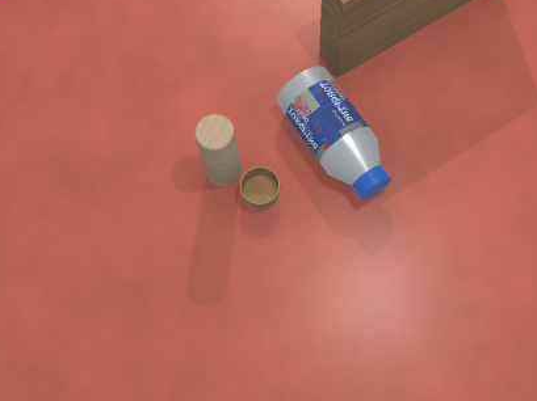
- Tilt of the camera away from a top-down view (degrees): 19
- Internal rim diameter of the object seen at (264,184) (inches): 1.2
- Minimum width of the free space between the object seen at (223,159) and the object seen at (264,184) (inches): 0.3
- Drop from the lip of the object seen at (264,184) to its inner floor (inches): 0.6
